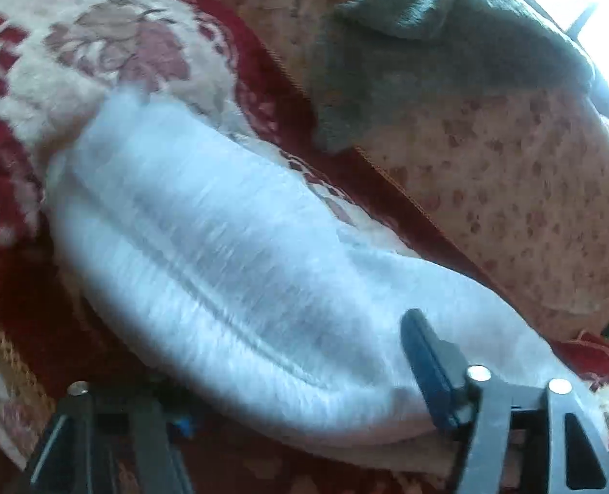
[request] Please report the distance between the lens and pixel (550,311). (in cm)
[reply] 50.9 centimeters.
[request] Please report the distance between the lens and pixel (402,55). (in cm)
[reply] 39.5 centimeters.
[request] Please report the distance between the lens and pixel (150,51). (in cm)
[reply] 22.5 centimeters.
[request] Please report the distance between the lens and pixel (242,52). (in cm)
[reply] 37.7 centimeters.
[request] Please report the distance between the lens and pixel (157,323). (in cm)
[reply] 9.7 centimeters.
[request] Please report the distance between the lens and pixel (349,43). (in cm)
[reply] 40.8 centimeters.
